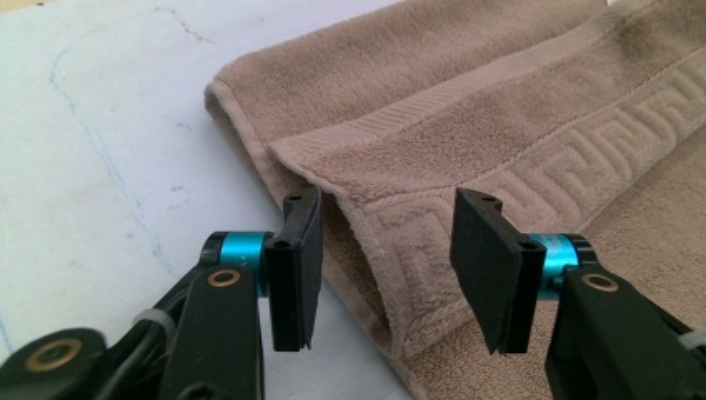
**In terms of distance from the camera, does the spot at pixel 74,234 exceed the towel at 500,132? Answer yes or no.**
No

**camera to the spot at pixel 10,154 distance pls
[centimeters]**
Approx. 15.5 centimeters

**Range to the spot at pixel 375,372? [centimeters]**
Approx. 13.3 centimeters

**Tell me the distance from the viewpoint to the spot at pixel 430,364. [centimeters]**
Approx. 12.3 centimeters

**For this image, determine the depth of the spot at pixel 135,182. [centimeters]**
Approx. 15.6 centimeters

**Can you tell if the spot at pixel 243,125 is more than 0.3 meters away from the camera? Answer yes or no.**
No

